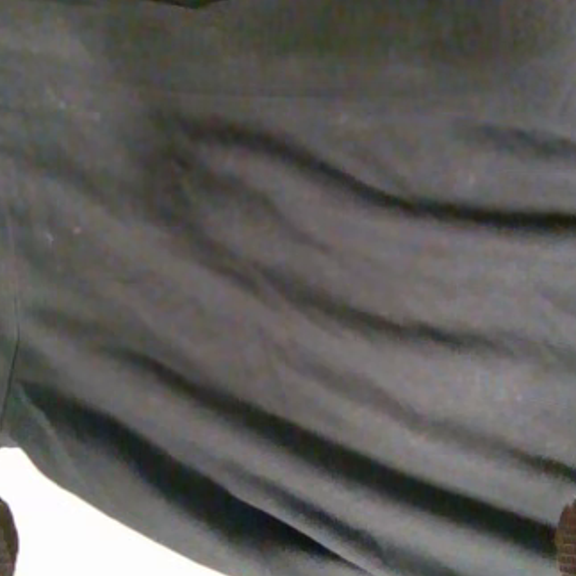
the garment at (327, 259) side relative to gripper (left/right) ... right
